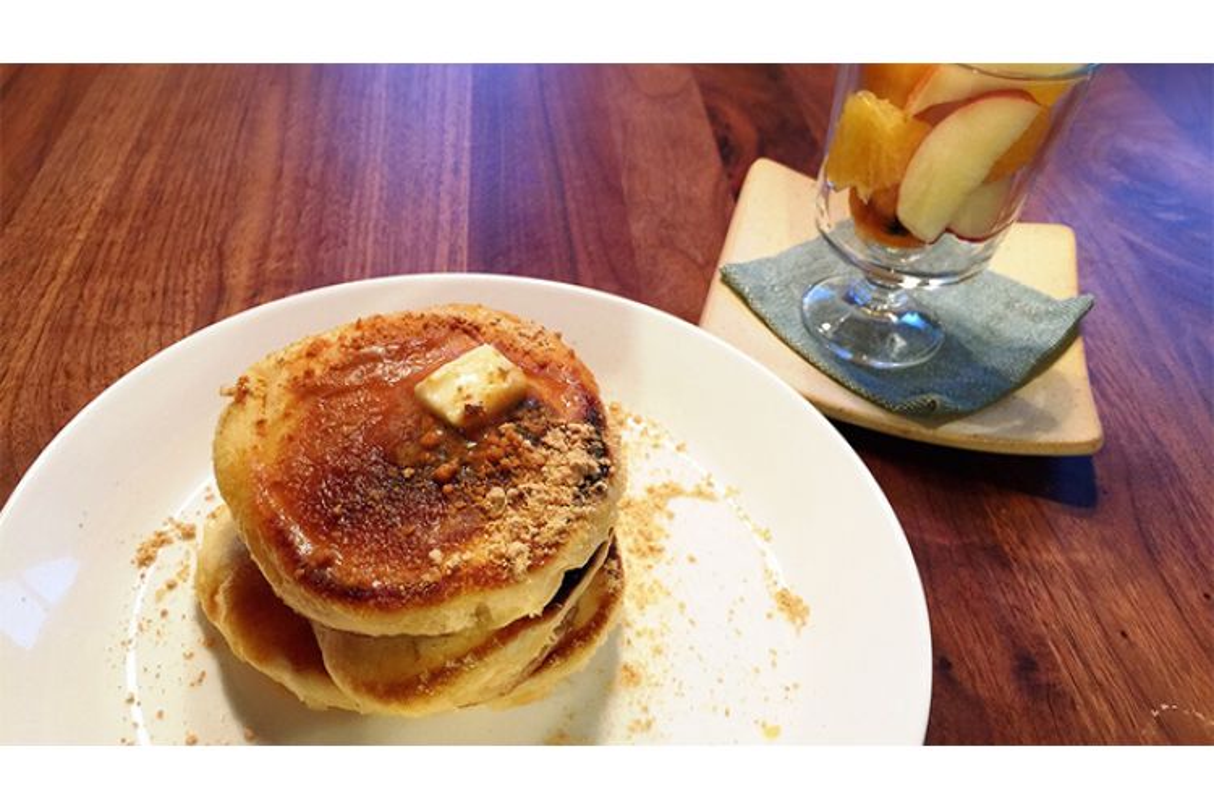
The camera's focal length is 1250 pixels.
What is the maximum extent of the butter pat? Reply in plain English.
Maybe 2.7 cm.

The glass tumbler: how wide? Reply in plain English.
I'd estimate 6.5 cm.

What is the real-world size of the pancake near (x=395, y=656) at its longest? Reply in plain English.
My estimate is 9.5 cm.

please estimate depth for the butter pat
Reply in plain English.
It's about 31.1 cm away.

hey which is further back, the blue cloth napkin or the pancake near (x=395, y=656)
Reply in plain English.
It would be the blue cloth napkin.

